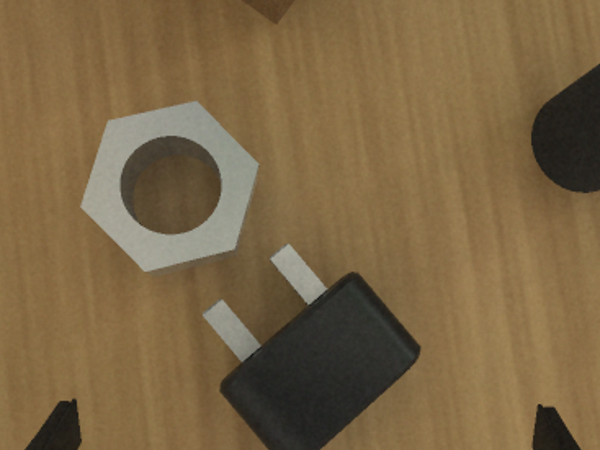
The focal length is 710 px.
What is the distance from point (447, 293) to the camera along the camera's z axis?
19.9cm

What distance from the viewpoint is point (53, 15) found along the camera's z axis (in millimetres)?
201

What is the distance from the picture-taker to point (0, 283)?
0.190 meters

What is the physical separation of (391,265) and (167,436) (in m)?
0.076

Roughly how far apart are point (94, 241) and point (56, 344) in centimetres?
2.9

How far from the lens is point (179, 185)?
197 mm

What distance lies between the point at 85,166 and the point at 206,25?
2.05 inches

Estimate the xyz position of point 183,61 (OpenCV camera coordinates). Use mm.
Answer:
(-32, -46, 202)

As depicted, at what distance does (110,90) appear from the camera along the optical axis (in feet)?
0.654

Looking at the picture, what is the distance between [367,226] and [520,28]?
0.249ft

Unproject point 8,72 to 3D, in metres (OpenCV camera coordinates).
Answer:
(-0.079, -0.041, 0.198)

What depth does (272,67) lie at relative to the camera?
204 mm

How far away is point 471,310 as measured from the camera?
0.653ft

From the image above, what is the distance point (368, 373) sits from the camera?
17.0 cm
